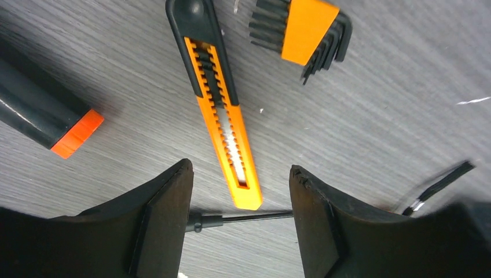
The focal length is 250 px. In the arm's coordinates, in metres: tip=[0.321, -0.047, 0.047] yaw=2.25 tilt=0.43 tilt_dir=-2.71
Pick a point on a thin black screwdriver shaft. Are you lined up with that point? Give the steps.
Thin black screwdriver shaft: pixel (244, 219)
Going straight down, the gripper lands at: (236, 149)
Gap right in the picture ≈ 0.006 m
Gap up in the picture ≈ -0.072 m
Picture right, in the arm's axes = (cos(yaw), sin(yaw)) = (cos(2.25), sin(2.25)) = (-0.628, 0.778)
Picture up, in the arm's axes = (-sin(yaw), cos(yaw)) = (-0.778, -0.628)
Move = gap right * picture right + gap up * picture up = 0.006 * (-0.628, 0.778) + (-0.072) * (-0.778, -0.628) = (0.052, 0.050) m
New position = tip + move = (0.321, -0.047) + (0.052, 0.050) = (0.373, 0.003) m
Distance to move = sqrt(0.052^2 + 0.050^2) = 0.072 m
Lined up (within 0.02 m)? 0.072 >= 0.02, so no
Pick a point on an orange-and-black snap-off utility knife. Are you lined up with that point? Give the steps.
Orange-and-black snap-off utility knife: pixel (223, 121)
Going straight down, the gripper lands at: (236, 149)
Gap right in the picture ≈ -0.008 m
Gap up in the picture ≈ 0.020 m
Picture right, in the arm's axes = (cos(yaw), sin(yaw)) = (cos(2.25), sin(2.25)) = (-0.628, 0.778)
Picture up, in the arm's axes = (-sin(yaw), cos(yaw)) = (-0.778, -0.628)
Move = gap right * picture right + gap up * picture up = -0.008 * (-0.628, 0.778) + 0.020 * (-0.778, -0.628) = (-0.011, -0.019) m
New position = tip + move = (0.321, -0.047) + (-0.011, -0.019) = (0.310, -0.066) m
Distance to move = sqrt((-0.011)^2 + (-0.019)^2) = 0.022 m
Lined up (within 0.02 m)? 0.022 >= 0.02, so no
